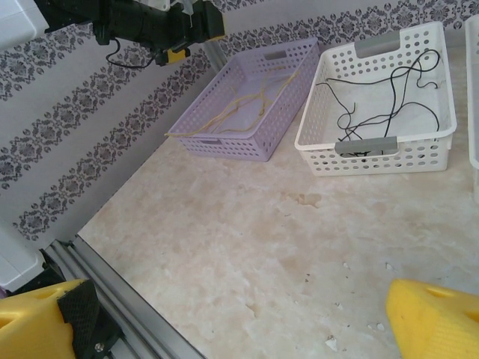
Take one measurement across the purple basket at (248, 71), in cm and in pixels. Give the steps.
Physical size: about 35.8 cm
Opposite edges: (209, 156), (309, 39)
Apparent size = sqrt((309 - 209)^2 + (156 - 39)^2) = 154 px
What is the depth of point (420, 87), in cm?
53.0
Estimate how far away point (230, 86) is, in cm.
82.3
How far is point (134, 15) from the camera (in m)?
0.415
